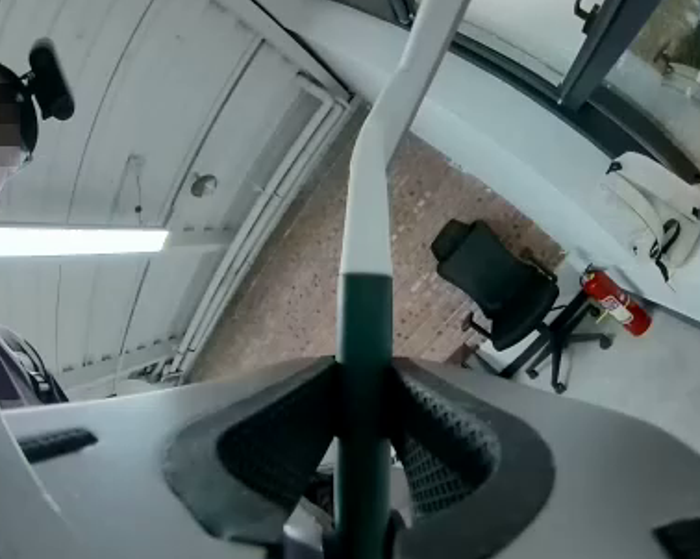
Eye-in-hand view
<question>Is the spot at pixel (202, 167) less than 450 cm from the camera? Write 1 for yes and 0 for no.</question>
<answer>1</answer>
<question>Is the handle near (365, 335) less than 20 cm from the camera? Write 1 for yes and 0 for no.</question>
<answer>1</answer>
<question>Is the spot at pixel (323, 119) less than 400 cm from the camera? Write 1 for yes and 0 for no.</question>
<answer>1</answer>
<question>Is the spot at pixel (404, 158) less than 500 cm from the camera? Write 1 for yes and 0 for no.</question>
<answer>1</answer>
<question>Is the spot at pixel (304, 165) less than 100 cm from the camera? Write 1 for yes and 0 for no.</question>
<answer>0</answer>
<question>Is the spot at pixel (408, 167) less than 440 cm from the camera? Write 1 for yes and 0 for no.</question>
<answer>1</answer>
